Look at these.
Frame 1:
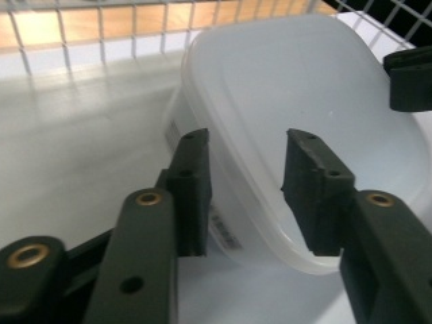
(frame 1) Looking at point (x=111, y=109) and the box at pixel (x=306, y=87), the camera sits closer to the box at pixel (x=306, y=87).
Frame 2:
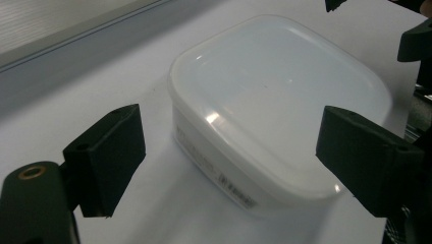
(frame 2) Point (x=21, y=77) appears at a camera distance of 17.6 centimeters.
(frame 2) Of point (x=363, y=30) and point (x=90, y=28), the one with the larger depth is point (x=363, y=30).
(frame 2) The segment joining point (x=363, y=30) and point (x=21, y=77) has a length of 42.0 centimeters.
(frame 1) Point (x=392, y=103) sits 15.9 centimeters from the camera.
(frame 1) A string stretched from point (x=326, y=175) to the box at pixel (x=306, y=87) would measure 9.3 centimeters.
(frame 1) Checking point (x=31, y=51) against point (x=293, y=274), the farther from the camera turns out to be point (x=31, y=51).
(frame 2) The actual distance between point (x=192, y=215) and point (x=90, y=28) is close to 19.6 centimeters.
